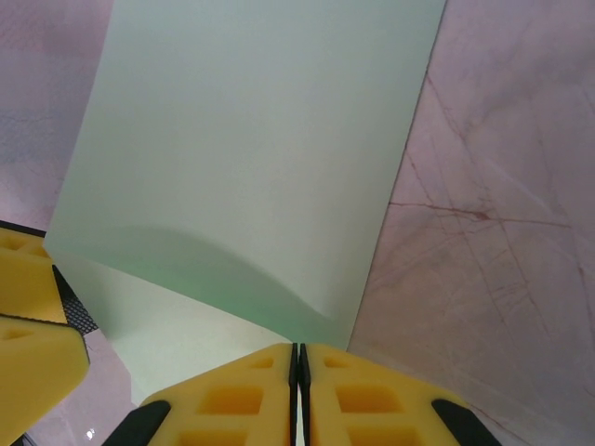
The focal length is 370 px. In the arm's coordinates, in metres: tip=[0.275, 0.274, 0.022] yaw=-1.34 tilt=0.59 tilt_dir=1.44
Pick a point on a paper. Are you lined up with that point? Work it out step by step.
Paper: at (240, 144)
Where the gripper would land: (320, 340)
Offset right in the picture ≈ -0.025 m
Offset up in the picture ≈ 0.053 m
Picture right, in the arm's axes = (cos(yaw), sin(yaw)) = (cos(-1.34), sin(-1.34)) = (0.229, -0.973)
Picture up, in the arm's axes = (-sin(yaw), cos(yaw)) = (0.973, 0.229)
Move = offset right × picture right + offset up × picture up = -0.025 × (0.229, -0.973) + 0.053 × (0.973, 0.229) = (0.046, 0.036) m
Goal = tip + move = (0.275, 0.274) + (0.046, 0.036) = (0.321, 0.310) m
Distance to move = √(0.046² + 0.036²) = 0.058 m
Lined up (within 0.02 m)? 0.058 ≥ 0.02, so no
